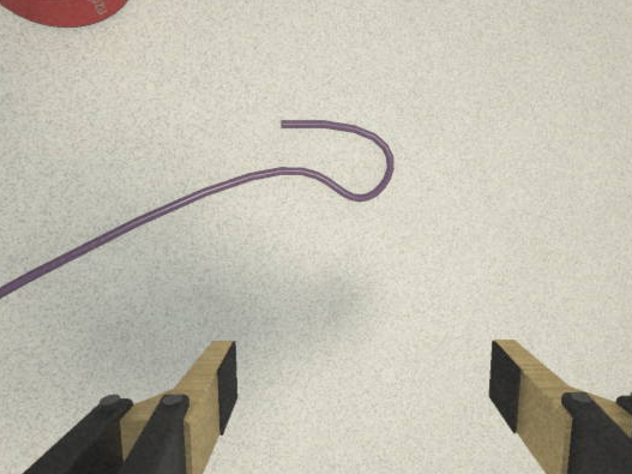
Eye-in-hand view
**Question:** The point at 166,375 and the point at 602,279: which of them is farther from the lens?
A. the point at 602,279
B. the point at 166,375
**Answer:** A

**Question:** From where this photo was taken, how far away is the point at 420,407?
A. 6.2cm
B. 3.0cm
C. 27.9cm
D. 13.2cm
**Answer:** C

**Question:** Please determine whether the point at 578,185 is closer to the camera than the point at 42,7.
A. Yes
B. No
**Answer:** B

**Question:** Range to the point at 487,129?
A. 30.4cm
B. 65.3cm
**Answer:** A

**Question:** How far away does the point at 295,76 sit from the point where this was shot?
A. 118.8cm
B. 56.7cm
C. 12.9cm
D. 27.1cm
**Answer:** D

